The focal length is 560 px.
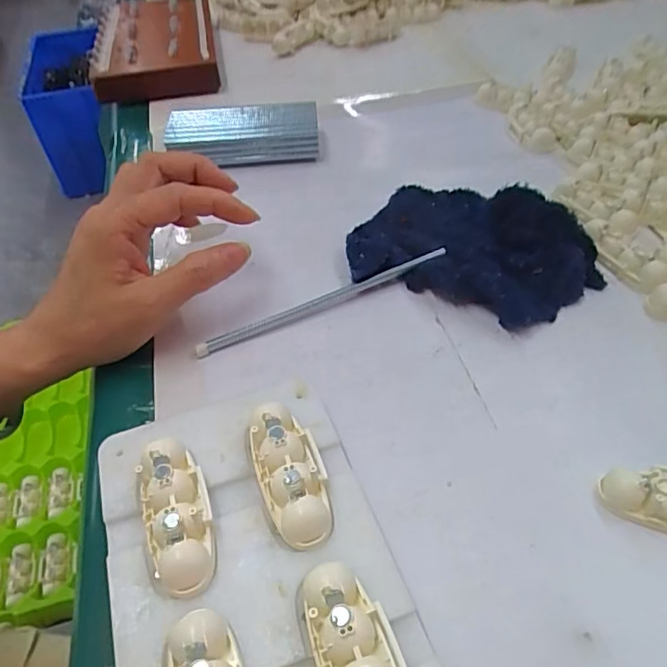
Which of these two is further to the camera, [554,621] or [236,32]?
[236,32]

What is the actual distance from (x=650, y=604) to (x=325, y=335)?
189 millimetres

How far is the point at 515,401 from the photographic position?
278 millimetres

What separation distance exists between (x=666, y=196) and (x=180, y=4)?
55.2 cm

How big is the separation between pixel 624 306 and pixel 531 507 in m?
0.142

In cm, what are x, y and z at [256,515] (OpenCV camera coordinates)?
(-3.0, 7.1, 22.1)

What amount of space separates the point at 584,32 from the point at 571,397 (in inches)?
22.10

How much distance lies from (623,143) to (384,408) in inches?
12.46

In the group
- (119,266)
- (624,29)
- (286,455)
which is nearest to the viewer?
(286,455)

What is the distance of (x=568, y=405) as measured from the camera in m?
0.274

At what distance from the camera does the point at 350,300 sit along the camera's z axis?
330 mm

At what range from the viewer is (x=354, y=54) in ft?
2.017

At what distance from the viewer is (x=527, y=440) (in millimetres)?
261

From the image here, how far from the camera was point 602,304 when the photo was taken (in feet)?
1.046

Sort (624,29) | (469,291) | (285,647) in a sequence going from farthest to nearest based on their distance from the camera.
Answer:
(624,29)
(469,291)
(285,647)

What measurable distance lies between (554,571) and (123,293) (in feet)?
0.747

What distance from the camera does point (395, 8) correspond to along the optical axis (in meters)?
0.673

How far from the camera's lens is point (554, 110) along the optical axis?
18.13 inches

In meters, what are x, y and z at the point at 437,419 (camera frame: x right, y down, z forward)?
(0.050, 0.041, 0.271)

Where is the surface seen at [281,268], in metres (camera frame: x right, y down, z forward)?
(-0.033, -0.041, 0.354)

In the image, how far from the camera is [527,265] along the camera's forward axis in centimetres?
33.0

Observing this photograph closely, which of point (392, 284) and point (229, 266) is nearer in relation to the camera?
point (229, 266)

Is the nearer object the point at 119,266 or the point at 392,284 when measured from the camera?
the point at 119,266
